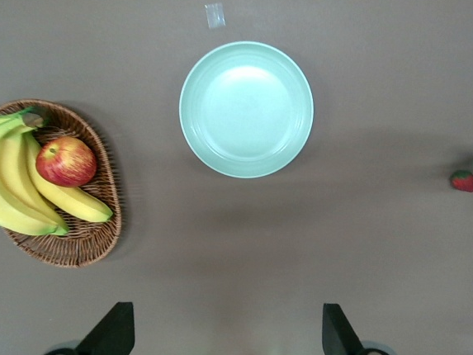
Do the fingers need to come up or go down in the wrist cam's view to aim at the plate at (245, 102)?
Up
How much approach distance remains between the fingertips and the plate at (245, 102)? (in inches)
13.2 in
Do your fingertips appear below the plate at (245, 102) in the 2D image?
Yes
